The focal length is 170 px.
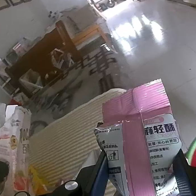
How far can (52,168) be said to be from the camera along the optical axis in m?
0.398

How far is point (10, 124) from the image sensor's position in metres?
0.184

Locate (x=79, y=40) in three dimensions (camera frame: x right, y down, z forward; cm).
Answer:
(-26.0, -73.6, 213.8)

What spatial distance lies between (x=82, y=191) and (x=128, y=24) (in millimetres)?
3483

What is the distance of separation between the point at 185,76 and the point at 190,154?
127.1cm

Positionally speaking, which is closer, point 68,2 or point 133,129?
point 133,129

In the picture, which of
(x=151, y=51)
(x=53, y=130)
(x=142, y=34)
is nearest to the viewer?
(x=53, y=130)

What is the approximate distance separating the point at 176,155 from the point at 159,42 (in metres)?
2.198

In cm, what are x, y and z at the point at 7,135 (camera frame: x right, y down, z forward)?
(-11.2, 4.2, 18.6)

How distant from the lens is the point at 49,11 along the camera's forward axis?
10.812 ft

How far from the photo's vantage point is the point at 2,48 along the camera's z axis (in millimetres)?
1485

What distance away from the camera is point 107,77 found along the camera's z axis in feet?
1.737

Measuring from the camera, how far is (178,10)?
248.3 centimetres

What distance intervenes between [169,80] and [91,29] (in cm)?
118.2

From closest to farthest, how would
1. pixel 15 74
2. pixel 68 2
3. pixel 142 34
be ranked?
pixel 15 74, pixel 142 34, pixel 68 2

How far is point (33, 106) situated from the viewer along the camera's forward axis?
2.524 feet

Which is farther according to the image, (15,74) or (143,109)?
(15,74)

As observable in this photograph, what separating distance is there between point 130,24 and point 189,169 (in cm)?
340.4

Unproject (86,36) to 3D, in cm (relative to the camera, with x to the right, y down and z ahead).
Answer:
(-17.0, -77.1, 210.8)

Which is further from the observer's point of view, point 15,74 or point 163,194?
point 15,74

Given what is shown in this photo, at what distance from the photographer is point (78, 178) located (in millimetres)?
86

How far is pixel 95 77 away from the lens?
22.73 inches
